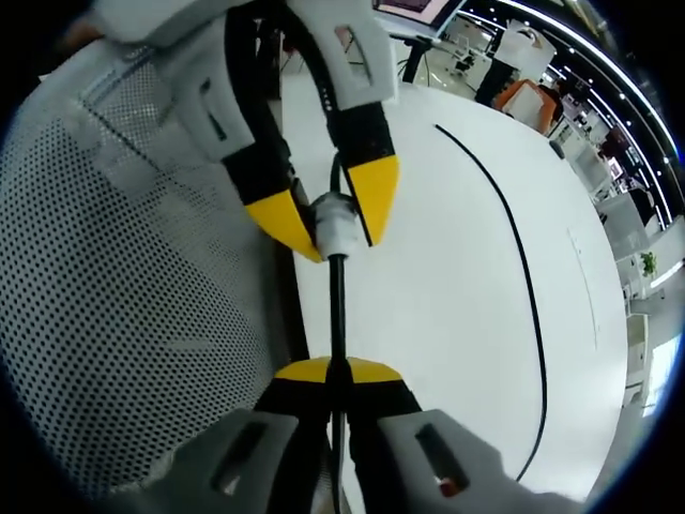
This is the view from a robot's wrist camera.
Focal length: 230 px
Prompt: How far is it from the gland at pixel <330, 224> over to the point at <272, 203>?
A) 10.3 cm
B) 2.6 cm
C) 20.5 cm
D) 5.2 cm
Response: B) 2.6 cm

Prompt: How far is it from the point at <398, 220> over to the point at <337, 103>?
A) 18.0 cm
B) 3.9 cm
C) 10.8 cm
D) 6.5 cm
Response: A) 18.0 cm

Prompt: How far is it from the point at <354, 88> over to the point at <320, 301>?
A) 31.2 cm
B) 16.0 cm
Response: B) 16.0 cm

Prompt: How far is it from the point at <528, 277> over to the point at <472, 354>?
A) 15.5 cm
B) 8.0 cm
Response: A) 15.5 cm

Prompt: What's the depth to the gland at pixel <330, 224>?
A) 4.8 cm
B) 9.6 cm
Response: B) 9.6 cm

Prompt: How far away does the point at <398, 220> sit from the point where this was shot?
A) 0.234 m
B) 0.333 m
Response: A) 0.234 m

